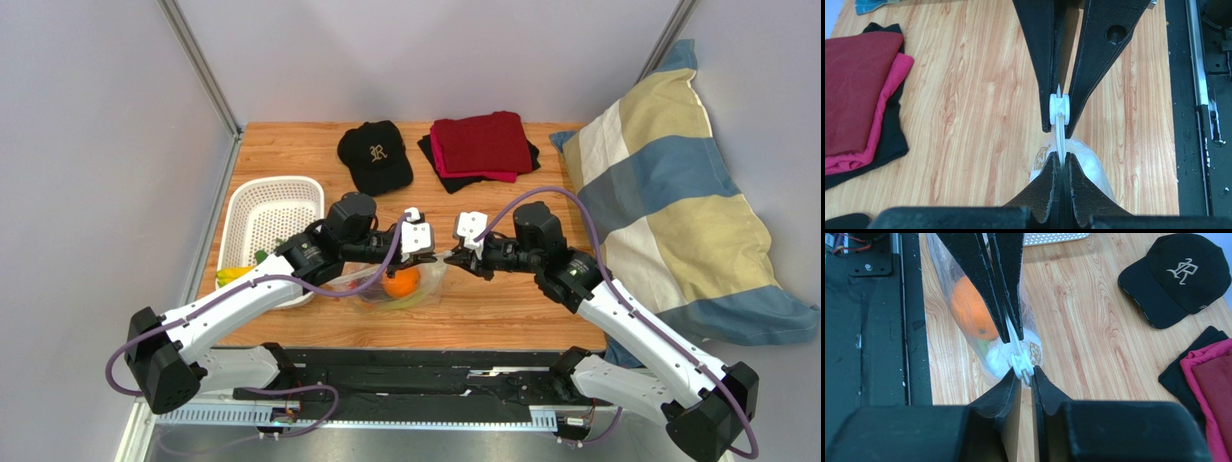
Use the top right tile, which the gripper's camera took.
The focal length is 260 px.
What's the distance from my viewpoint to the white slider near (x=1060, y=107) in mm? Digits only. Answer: 134
